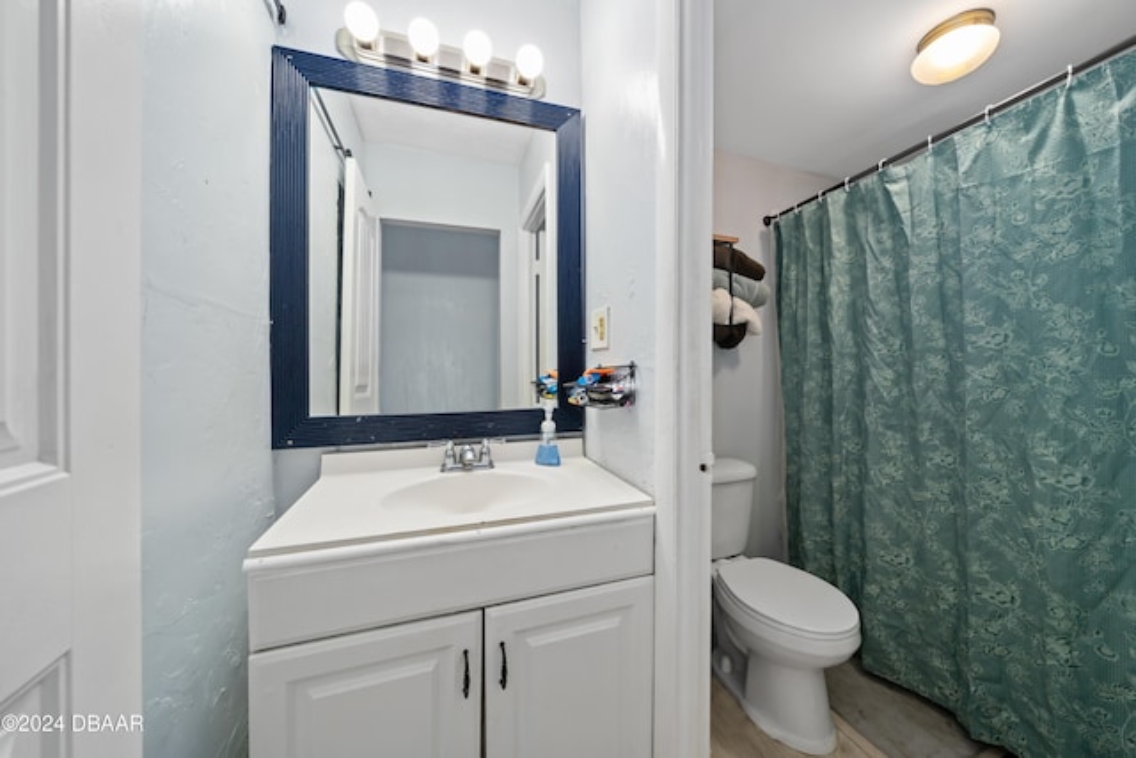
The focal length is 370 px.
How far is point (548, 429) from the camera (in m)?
1.177
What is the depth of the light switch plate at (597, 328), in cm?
113.0
